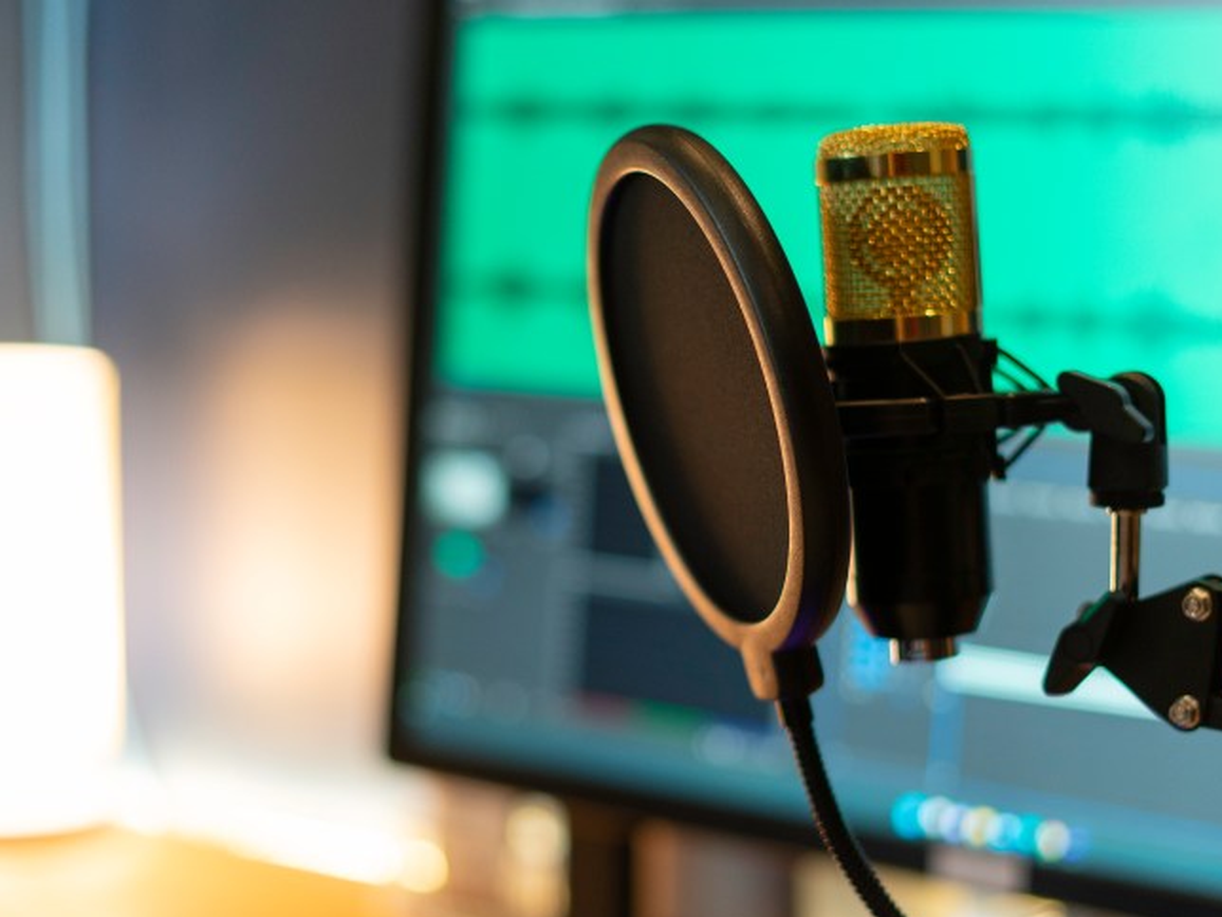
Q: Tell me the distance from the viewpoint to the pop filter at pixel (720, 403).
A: around 0.97 m
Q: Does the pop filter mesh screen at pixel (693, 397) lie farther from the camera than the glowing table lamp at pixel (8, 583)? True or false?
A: false
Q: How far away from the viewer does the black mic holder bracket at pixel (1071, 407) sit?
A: around 0.96 m
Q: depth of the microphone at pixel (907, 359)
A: around 0.94 m
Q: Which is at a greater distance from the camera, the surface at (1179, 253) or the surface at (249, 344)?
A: the surface at (249, 344)
